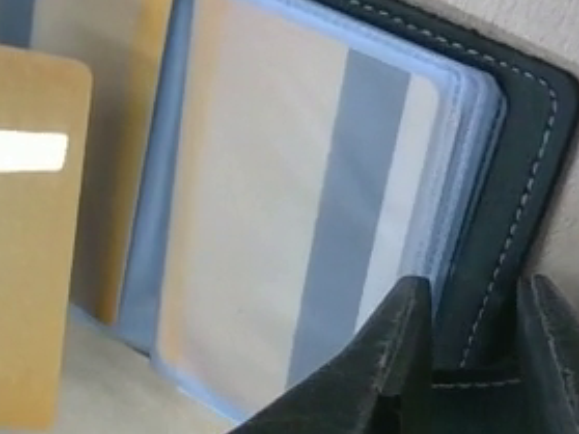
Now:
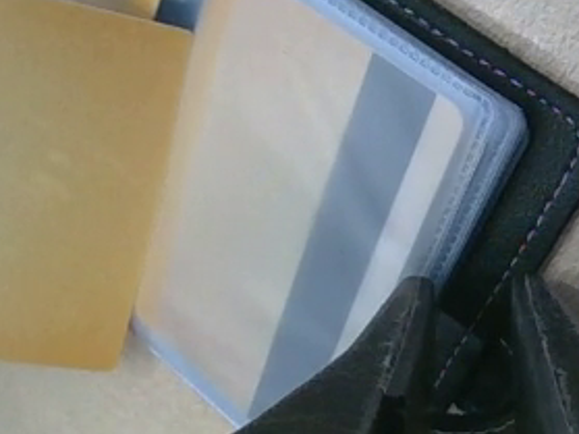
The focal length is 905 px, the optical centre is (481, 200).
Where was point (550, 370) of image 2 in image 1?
on the gripper
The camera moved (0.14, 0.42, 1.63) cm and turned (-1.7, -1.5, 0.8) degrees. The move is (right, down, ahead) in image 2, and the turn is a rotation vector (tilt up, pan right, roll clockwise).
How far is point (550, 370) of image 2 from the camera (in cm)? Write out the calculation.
In image 1: it moves with the camera, so can't triangulate
Depth by eye ≈ 10.1 cm
